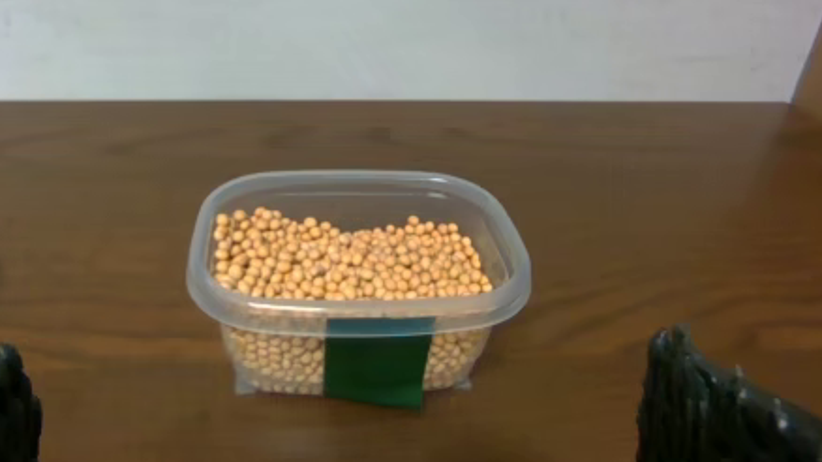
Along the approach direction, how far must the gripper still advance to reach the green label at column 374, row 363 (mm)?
Approx. 144 mm.
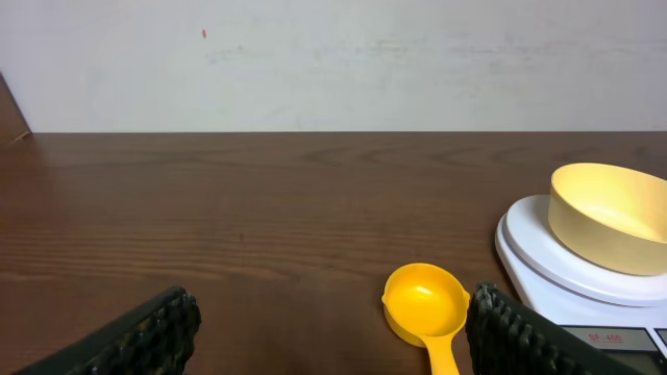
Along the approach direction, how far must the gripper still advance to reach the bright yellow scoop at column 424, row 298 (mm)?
Approx. 144 mm.
